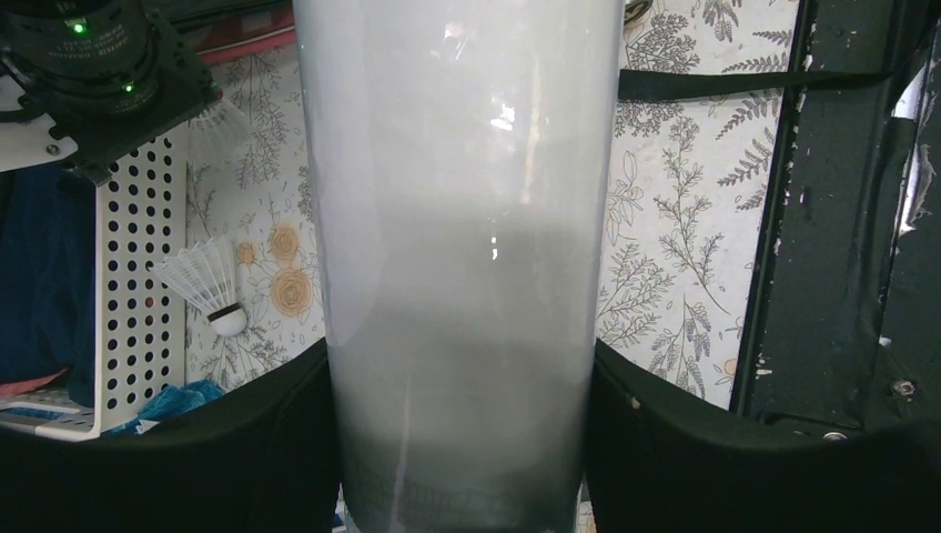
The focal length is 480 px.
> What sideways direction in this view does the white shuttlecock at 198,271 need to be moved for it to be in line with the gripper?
Right.
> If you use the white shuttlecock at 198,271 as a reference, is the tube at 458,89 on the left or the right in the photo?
Right.
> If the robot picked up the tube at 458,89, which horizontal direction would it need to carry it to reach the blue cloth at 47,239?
Left.
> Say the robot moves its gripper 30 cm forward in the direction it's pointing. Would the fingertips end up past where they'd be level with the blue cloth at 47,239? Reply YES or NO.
YES.
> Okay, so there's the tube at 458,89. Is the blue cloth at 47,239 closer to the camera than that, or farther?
Farther.
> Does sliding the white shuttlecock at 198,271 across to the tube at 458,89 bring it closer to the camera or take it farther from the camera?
Closer.
